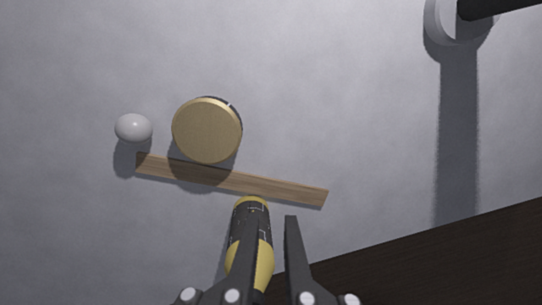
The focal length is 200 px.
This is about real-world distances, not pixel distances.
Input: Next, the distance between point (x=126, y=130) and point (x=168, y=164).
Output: 0.071 m
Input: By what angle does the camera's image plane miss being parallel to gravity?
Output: 69°
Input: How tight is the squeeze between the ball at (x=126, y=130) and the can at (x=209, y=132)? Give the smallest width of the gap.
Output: 0.028 m
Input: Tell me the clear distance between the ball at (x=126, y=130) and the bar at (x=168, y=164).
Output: 0.020 m
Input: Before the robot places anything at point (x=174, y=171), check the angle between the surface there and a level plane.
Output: 0°
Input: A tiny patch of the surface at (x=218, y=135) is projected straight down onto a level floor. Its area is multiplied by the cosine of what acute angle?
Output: 0°
